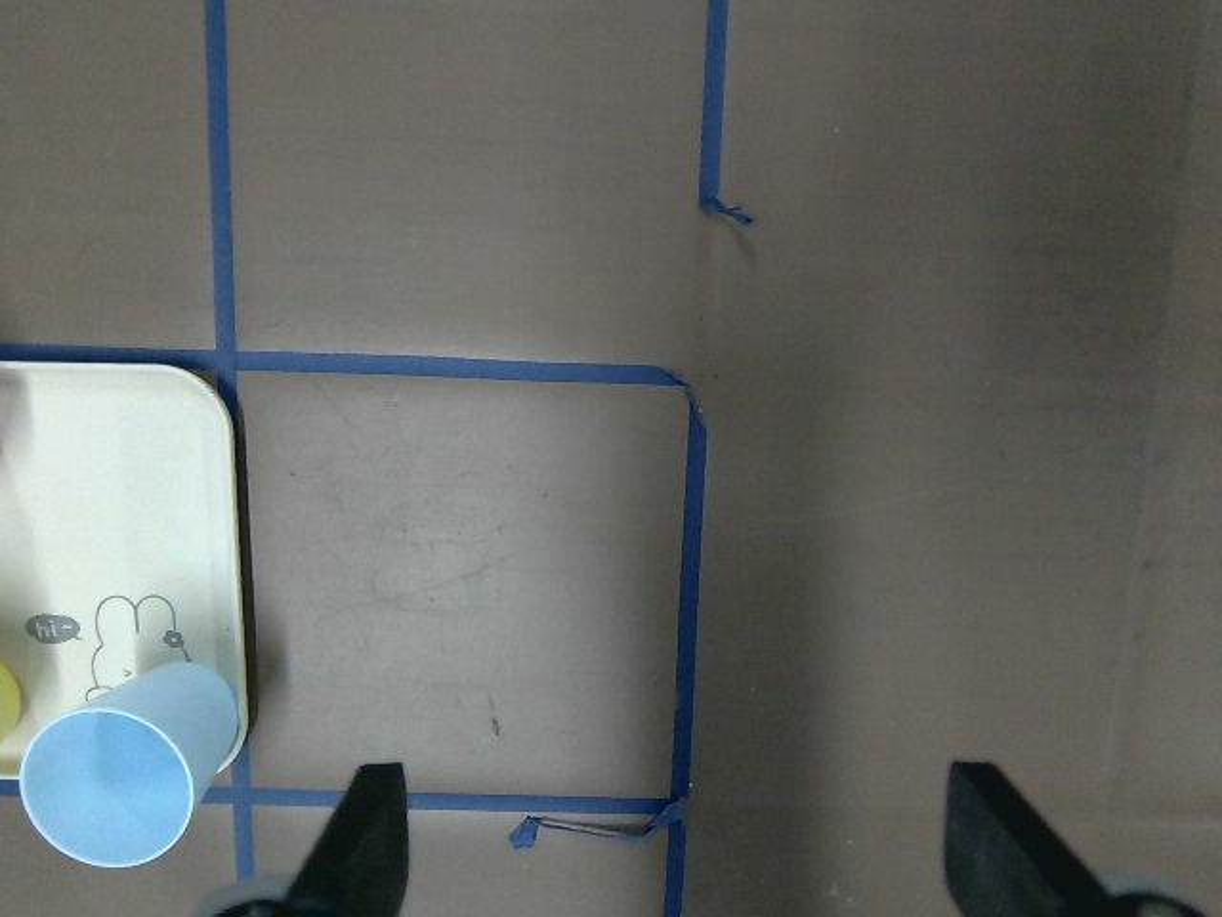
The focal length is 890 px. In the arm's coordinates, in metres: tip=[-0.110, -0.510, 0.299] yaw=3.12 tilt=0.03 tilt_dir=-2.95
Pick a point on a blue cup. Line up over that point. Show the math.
Blue cup: pixel (117, 774)
Where the gripper would land: (628, 509)
Gap right in the picture ~ -0.261 m
Gap up in the picture ~ -0.127 m
Picture right, in the arm's axes = (cos(yaw), sin(yaw)) = (cos(3.12), sin(3.12)) = (-1.000, 0.022)
Picture up, in the arm's axes = (-sin(yaw), cos(yaw)) = (-0.022, -1.000)
Move = gap right * picture right + gap up * picture up = -0.261 * (-1.000, 0.022) + (-0.127) * (-0.022, -1.000) = (0.264, 0.121) m
Target = tip + move = (-0.110, -0.510) + (0.264, 0.121) = (0.154, -0.389) m
Distance to move = sqrt(0.264**2 + 0.121**2) = 0.290 m
Already lined up (within 0.02 m)? 0.290 >= 0.02, so no
